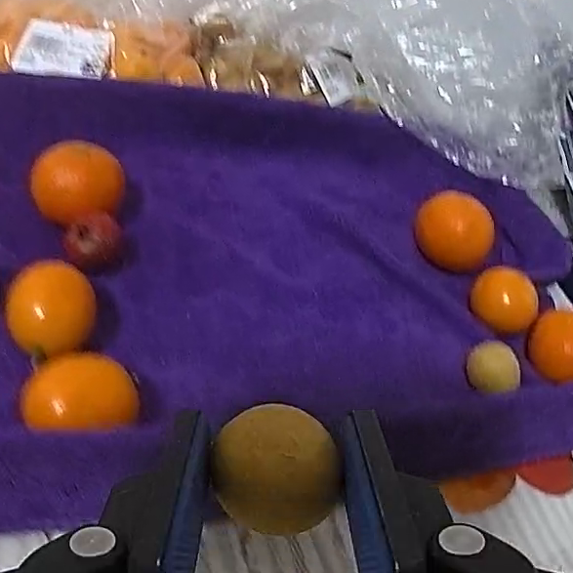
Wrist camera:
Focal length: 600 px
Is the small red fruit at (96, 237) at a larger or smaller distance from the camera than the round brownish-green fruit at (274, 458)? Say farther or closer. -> Farther
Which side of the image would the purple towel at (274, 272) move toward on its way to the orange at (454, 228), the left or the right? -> Right
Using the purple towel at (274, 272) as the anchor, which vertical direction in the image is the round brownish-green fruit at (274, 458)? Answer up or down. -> Down
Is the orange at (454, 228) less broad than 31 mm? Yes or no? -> No
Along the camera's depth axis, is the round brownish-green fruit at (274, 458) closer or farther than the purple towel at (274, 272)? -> Closer
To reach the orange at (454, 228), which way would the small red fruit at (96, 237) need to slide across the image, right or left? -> Right
